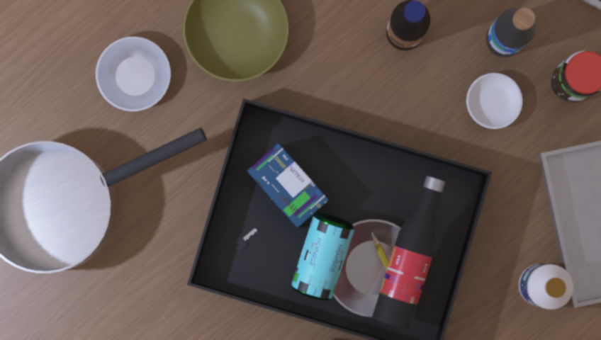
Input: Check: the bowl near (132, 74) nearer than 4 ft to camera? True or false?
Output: false
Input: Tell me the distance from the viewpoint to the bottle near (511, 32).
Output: 7.7 ft
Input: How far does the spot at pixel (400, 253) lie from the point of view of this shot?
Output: 7.9 ft
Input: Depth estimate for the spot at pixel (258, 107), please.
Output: 8.1 ft
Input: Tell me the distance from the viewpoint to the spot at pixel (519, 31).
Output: 7.6 ft
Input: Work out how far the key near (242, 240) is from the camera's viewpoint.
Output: 8.2 ft
